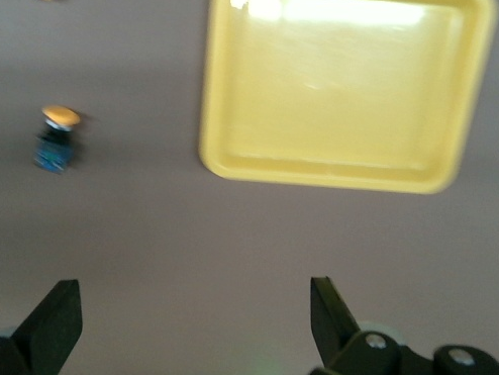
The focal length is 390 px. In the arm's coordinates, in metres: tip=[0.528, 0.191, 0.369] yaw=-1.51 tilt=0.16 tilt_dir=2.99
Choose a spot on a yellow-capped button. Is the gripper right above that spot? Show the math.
Yellow-capped button: at (63, 115)
Where the gripper would land: (219, 116)
Gap right in the image ≈ -0.200 m
Gap up in the image ≈ 0.002 m
Image right, in the arm's axes = (cos(yaw), sin(yaw)) = (cos(-1.51), sin(-1.51)) = (0.061, -0.998)
Image up, in the arm's axes = (-sin(yaw), cos(yaw)) = (0.998, 0.061)
Move = gap right × image right + gap up × image up = -0.200 × (0.061, -0.998) + 0.002 × (0.998, 0.061) = (-0.010, 0.200) m
New position = tip + move = (0.528, 0.191) + (-0.010, 0.200) = (0.518, 0.391) m
Length of the move = √((-0.010)² + 0.200²) = 0.200 m
Lined up (within 0.02 m)? 0.200 ≥ 0.02, so no
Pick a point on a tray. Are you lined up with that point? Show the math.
Tray: at (343, 75)
Where the gripper would land: (219, 116)
Gap right in the image ≈ 0.160 m
Gap up in the image ≈ 0.048 m
Image right, in the arm's axes = (cos(yaw), sin(yaw)) = (cos(-1.51), sin(-1.51)) = (0.061, -0.998)
Image up, in the arm's axes = (-sin(yaw), cos(yaw)) = (0.998, 0.061)
Move = gap right × image right + gap up × image up = 0.160 × (0.061, -0.998) + 0.048 × (0.998, 0.061) = (0.058, -0.157) m
New position = tip + move = (0.528, 0.191) + (0.058, -0.157) = (0.586, 0.034) m
Length of the move = √(0.058² + (-0.157)²) = 0.167 m
Lined up (within 0.02 m)? 0.167 ≥ 0.02, so no
